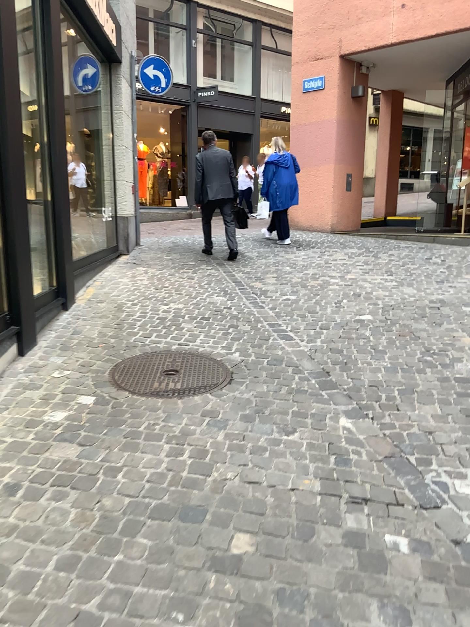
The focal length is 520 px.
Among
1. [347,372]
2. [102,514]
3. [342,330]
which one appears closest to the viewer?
[102,514]

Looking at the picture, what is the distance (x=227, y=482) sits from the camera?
7.09 ft

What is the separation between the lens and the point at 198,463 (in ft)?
7.51

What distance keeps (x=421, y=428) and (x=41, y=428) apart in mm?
1888

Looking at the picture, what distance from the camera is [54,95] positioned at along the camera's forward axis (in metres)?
4.10

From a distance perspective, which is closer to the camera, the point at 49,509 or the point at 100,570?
the point at 100,570

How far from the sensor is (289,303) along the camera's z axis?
485 centimetres

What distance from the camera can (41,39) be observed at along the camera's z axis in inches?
157

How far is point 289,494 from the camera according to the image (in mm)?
2104

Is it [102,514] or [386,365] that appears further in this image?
[386,365]

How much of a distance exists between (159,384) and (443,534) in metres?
1.72

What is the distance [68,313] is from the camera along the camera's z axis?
4.27 m

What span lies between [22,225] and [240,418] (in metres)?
1.84

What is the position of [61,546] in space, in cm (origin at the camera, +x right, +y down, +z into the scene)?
(-58, 81, 176)

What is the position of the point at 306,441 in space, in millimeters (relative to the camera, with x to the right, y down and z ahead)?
(348, 649, 2525)

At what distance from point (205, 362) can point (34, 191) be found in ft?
6.43

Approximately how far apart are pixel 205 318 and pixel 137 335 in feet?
2.21

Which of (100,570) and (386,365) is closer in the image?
(100,570)

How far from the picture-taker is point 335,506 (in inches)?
80.5

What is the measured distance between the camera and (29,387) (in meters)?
2.94

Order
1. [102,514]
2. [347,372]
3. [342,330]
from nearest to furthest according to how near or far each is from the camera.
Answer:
[102,514] → [347,372] → [342,330]

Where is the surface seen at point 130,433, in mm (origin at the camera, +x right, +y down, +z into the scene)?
(-501, 609, 2508)

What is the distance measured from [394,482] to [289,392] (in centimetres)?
95
